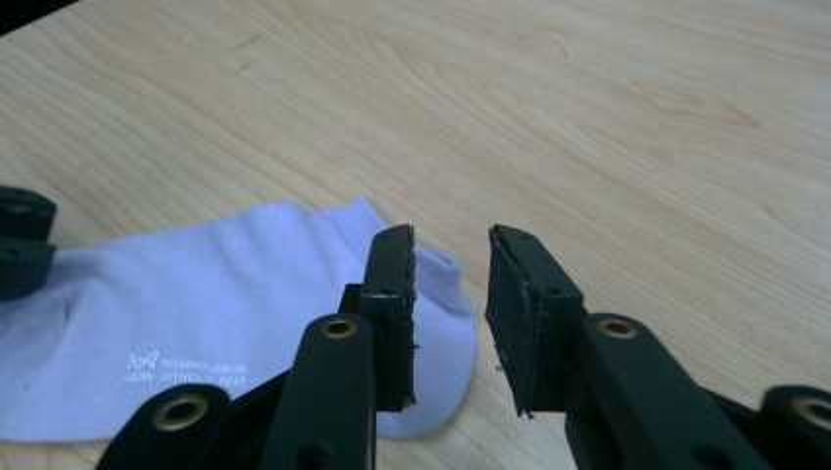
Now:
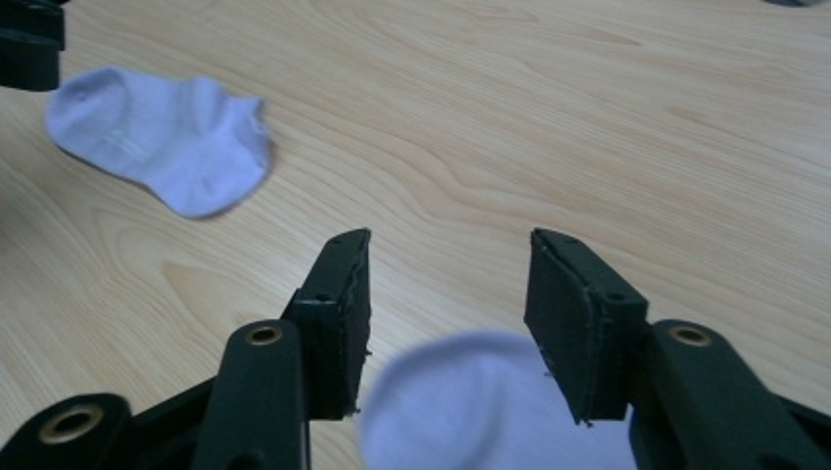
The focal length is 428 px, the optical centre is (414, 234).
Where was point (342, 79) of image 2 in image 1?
[466, 203]
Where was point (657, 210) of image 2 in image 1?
out of view
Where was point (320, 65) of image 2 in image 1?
[427, 171]
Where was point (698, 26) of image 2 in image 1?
out of view
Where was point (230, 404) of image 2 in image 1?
on the gripper
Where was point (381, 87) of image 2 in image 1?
[534, 228]
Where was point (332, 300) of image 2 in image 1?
on the gripper
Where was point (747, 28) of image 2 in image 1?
out of view
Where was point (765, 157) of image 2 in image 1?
out of view
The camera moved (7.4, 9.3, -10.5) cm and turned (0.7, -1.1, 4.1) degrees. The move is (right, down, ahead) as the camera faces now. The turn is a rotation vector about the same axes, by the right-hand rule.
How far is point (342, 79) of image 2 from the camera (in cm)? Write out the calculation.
Same point in image 1: (466, 203)
Lens distortion: small
Corrected for the turn = (466, 203) rotated by (-0.7, 1.1, -4.1) degrees = (472, 204)
Disparity in x = 472 − 342 = 130 px
Pixels from centre = 472 − 414 = 58 px
Depth = (focal length × move right − pixels from centre × move ahead) / disparity = (428 × 7.4 − 58 × (-10.5)) / 130 = (3167.2 − (-609)) / 130 = 3776.2 / 130 = 29.0 cm
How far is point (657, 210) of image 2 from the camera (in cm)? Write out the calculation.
Same point in image 1: out of view, so can't triangulate
Estimated depth ≈ 20.1 cm
